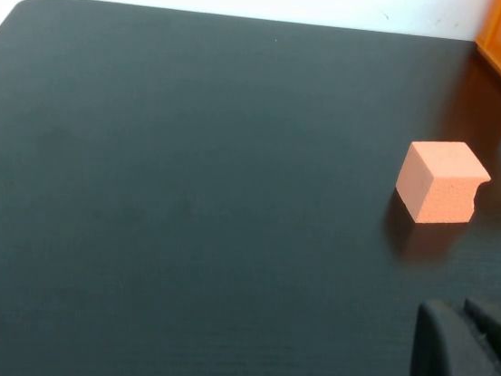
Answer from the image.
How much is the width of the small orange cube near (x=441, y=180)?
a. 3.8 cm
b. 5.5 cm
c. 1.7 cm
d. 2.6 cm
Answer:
b. 5.5 cm
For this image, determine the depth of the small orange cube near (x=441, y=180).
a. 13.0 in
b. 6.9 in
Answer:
a. 13.0 in
